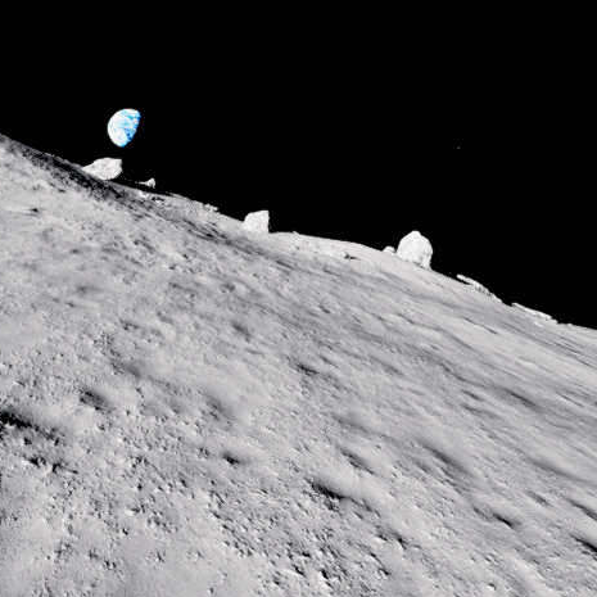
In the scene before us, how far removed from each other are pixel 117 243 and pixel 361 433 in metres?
13.6

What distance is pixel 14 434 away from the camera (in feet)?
15.9

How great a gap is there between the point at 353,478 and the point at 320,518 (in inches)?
44.4

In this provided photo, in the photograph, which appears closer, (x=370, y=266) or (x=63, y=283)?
(x=63, y=283)

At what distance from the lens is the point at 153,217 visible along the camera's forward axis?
89.6 ft

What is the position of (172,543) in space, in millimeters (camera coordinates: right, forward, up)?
(-1244, 4036, -2428)

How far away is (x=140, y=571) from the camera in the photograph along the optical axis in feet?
12.0

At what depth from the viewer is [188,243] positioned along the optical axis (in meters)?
21.5

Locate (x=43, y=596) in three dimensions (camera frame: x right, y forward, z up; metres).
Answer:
(-2.02, 3.23, -2.36)

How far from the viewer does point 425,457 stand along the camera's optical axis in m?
7.14

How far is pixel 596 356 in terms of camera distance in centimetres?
2502

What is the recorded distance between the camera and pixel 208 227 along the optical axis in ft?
113

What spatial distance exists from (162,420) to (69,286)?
19.9 feet

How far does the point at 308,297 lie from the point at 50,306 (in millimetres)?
10049

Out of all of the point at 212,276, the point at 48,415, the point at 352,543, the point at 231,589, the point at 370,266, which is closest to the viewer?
the point at 231,589

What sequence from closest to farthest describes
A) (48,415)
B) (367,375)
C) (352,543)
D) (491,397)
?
(352,543), (48,415), (367,375), (491,397)

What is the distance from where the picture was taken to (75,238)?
1547 cm

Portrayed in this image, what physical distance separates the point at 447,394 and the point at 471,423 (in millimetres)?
1351

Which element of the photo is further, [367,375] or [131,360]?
[367,375]

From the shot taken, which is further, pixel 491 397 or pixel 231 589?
pixel 491 397

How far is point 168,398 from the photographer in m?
6.63

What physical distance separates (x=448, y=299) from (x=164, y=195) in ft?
103

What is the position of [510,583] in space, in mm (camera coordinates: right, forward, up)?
(2510, 4823, -3380)
